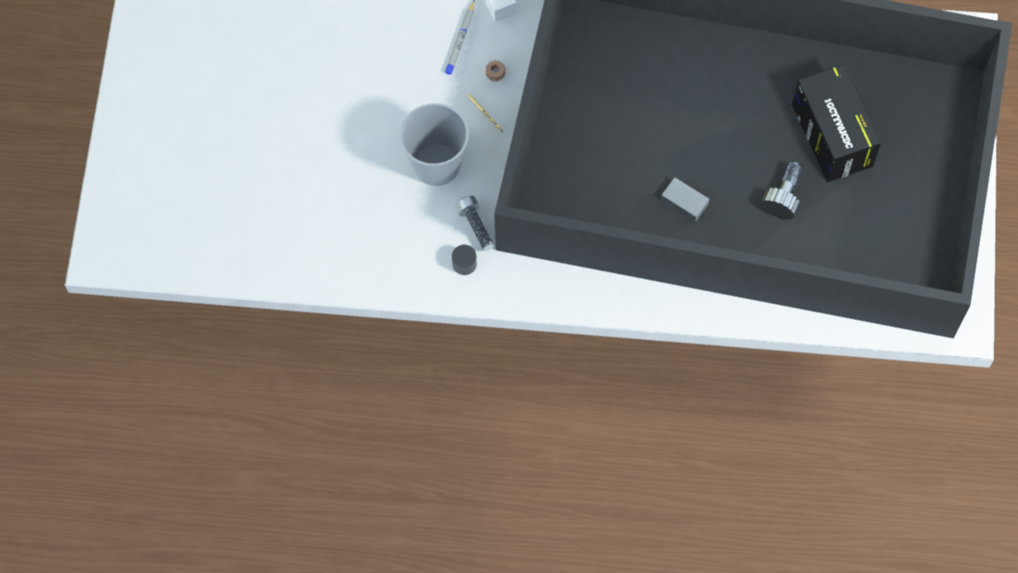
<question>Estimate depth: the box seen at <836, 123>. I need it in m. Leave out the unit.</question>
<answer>2.90</answer>
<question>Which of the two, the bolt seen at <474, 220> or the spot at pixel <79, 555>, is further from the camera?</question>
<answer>spot at pixel <79, 555></answer>
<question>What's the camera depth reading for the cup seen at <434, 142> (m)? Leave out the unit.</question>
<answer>2.97</answer>
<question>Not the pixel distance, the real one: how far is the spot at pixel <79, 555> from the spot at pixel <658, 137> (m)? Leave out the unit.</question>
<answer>1.27</answer>
